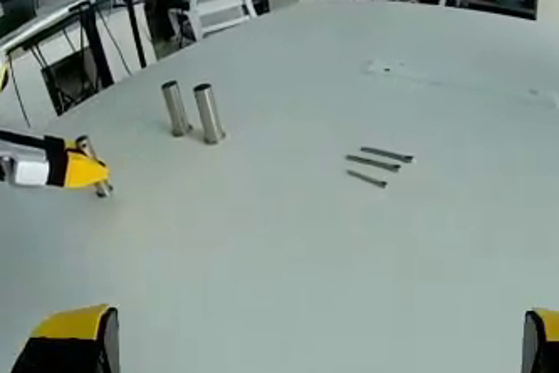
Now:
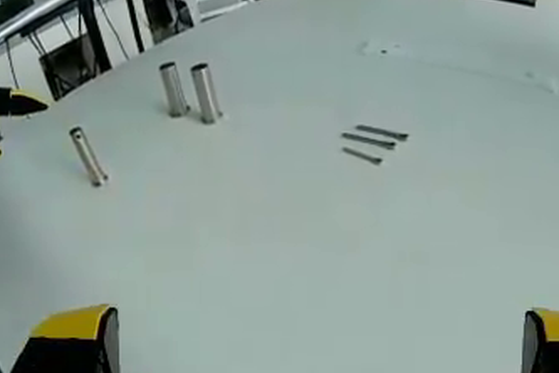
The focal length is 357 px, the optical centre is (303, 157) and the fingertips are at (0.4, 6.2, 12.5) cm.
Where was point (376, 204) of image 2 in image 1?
[381, 226]
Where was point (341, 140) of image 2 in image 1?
[346, 162]
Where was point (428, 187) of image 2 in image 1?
[433, 208]
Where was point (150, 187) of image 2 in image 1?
[154, 205]
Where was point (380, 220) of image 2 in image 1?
[384, 243]
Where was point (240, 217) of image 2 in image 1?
[244, 239]
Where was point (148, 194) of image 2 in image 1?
[152, 212]
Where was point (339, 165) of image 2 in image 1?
[342, 186]
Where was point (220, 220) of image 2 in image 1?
[224, 242]
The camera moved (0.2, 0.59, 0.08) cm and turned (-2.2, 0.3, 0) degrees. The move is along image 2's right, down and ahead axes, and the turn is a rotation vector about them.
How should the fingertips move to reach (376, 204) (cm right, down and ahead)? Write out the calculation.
In image 1: (381, 226)
Lens distortion: small
With the camera's turn undone = (381, 226) rotated by (2.2, -0.3, 0) degrees = (379, 212)
Disparity in y = 212 - 204 = 8 px, too small to triangulate
Depth ≈ 26.1 cm
Right of the camera = (x - centre x) * depth / focal length = (376 - 303) * 26.1 / 357 = 5.3 cm
Down from the camera = (y - centre y) * depth / focal length = (204 - 157) * 26.1 / 357 = 3.4 cm
Offset = (right, down, depth) - fingertips = (5.3, 3.4, 26.1) - (0.4, 6.2, 12.5) = (4.9, -2.8, 13.6) cm
Would closing now pinch that exact spot? no
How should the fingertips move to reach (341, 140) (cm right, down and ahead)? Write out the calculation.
In image 1: (346, 162)
Lens distortion: small
With the camera's turn undone = (346, 162) rotated by (2.2, -0.3, 0) degrees = (344, 148)
Disparity in y = 148 - 140 = 8 px, too small to triangulate
Depth ≈ 33.4 cm
Right of the camera = (x - centre x) * depth / focal length = (341 - 303) * 33.4 / 357 = 3.6 cm
Down from the camera = (y - centre y) * depth / focal length = (140 - 157) * 33.4 / 357 = -1.6 cm
Offset = (right, down, depth) - fingertips = (3.6, -1.6, 33.4) - (0.4, 6.2, 12.5) = (3.2, -7.8, 20.9) cm
Would closing now pinch that exact spot? no
